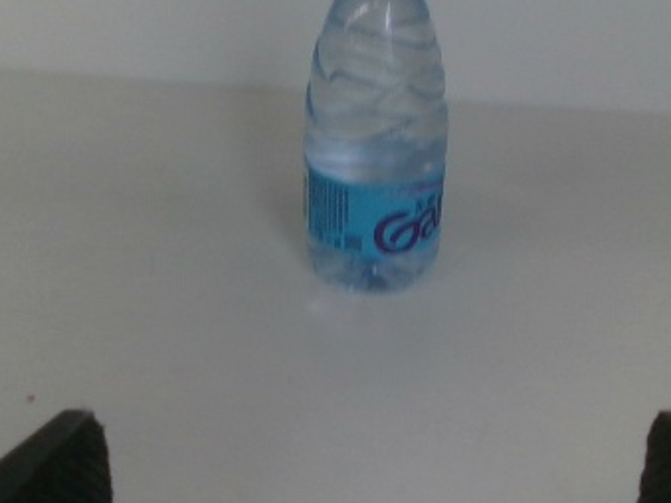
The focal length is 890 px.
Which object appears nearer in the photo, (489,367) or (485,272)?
(489,367)

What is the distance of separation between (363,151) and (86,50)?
34.5 centimetres

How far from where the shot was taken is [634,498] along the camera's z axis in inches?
12.81

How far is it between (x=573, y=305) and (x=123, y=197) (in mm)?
251

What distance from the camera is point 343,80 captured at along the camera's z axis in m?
0.375

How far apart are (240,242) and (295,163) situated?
9.5 centimetres

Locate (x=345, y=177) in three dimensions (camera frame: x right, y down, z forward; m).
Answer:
(0.004, -0.033, 0.392)

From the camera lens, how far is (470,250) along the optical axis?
46.5 centimetres

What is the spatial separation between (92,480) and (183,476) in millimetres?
229

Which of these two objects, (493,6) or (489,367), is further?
(493,6)

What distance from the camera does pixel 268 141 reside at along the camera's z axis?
0.569 m

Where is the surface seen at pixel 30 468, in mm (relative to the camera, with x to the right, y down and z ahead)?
(-33, 23, 97)

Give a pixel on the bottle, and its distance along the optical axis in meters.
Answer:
(379, 111), 0.376 meters

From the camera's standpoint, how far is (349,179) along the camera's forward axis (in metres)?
0.391

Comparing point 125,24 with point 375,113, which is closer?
point 375,113

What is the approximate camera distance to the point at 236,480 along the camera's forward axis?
1.081 ft

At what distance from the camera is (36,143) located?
0.559 metres

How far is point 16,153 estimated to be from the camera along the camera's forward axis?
1.790ft
